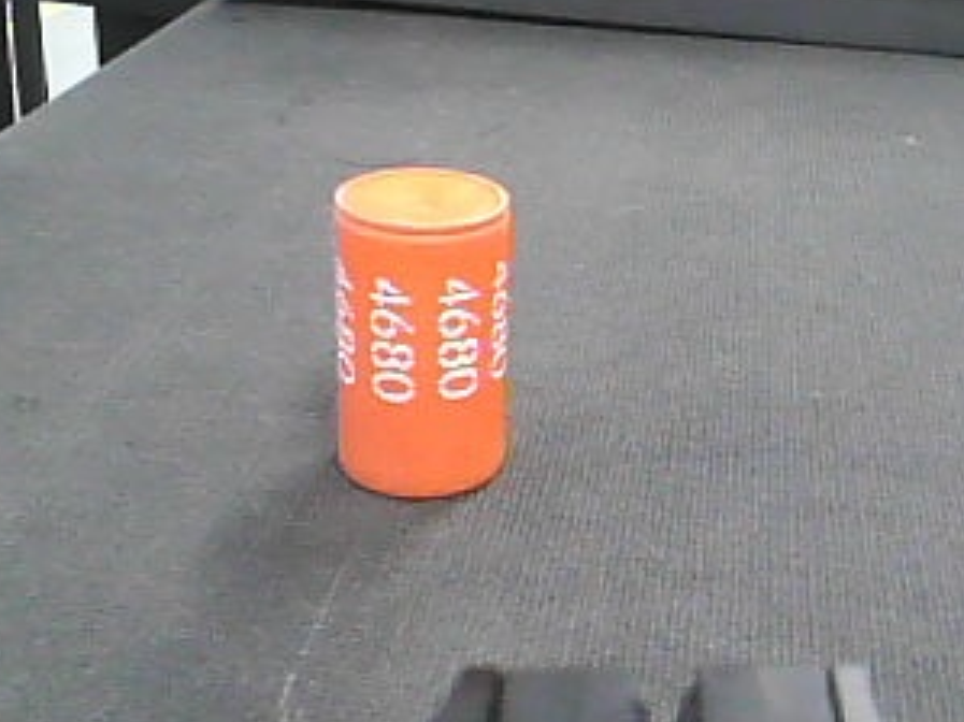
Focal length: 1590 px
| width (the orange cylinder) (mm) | 44 |
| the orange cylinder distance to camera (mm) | 408 |
